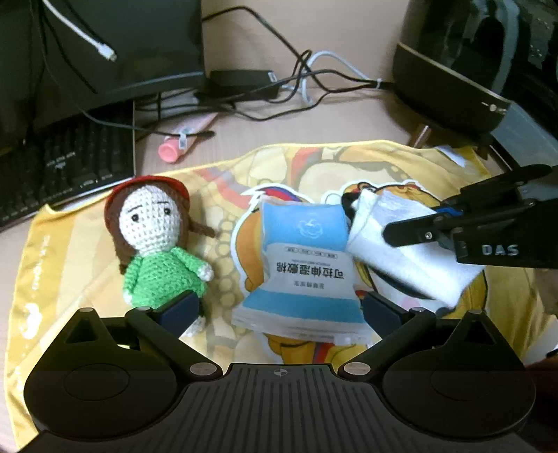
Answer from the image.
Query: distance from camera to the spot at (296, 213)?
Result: around 20.4 cm
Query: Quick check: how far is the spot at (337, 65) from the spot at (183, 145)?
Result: around 31.7 cm
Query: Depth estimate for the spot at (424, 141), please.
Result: around 32.8 cm
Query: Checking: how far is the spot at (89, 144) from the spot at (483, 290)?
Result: around 49.6 cm
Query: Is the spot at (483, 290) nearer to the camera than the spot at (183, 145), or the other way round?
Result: the spot at (483, 290)
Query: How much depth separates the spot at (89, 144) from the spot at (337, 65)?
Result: around 14.6 cm
